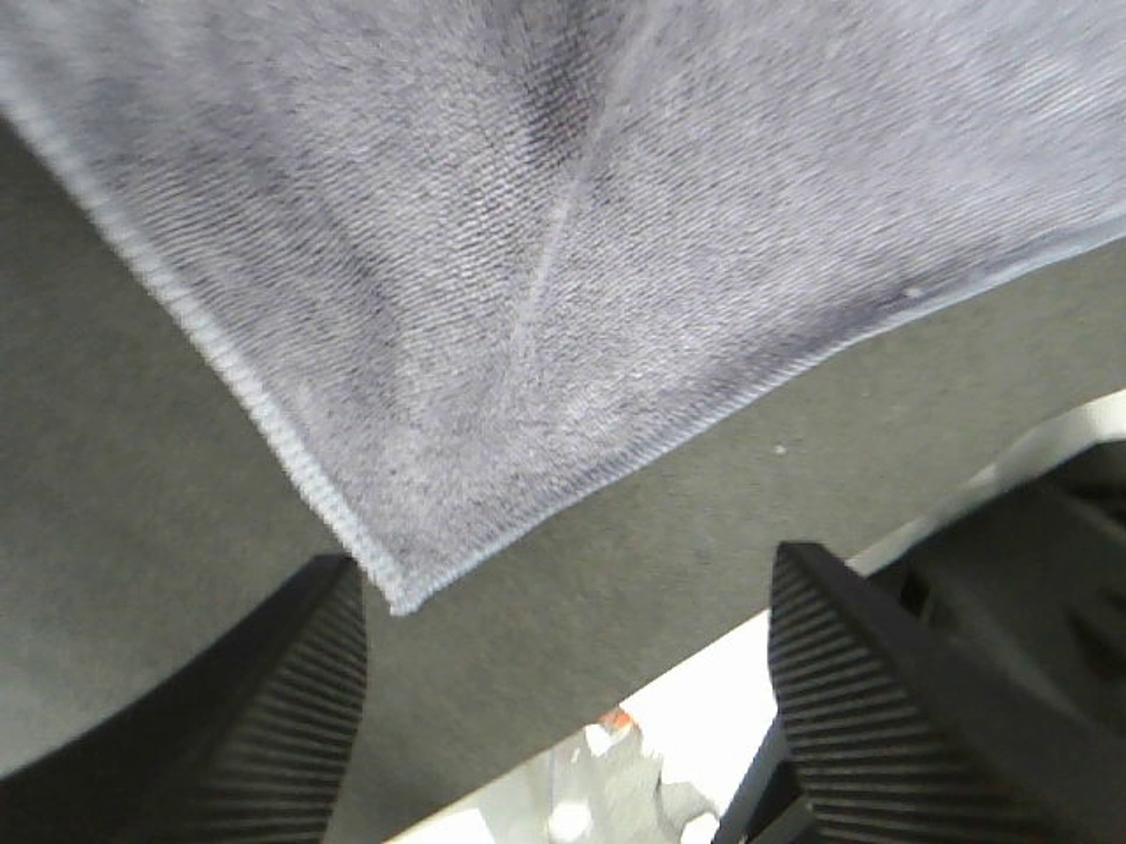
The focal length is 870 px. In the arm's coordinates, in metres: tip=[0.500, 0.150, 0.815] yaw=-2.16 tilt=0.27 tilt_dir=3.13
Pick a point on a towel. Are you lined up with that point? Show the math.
Towel: pixel (482, 247)
Where the gripper would land: (504, 340)
Gap right in the picture ≈ -0.004 m
Gap up in the picture ≈ 0.022 m
Picture right, in the arm's axes = (cos(yaw), sin(yaw)) = (cos(-2.16), sin(-2.16)) = (-0.556, -0.831)
Picture up, in the arm's axes = (-sin(yaw), cos(yaw)) = (0.831, -0.556)
Move = gap right * picture right + gap up * picture up = -0.004 * (-0.556, -0.831) + 0.022 * (0.831, -0.556) = (0.021, -0.009) m
New position = tip + move = (0.500, 0.150) + (0.021, -0.009) = (0.521, 0.141) m
Length of the move = sqrt(0.021^2 + (-0.009)^2) = 0.023 m
Lined up (within 0.02 m)? 0.023 >= 0.02, so no
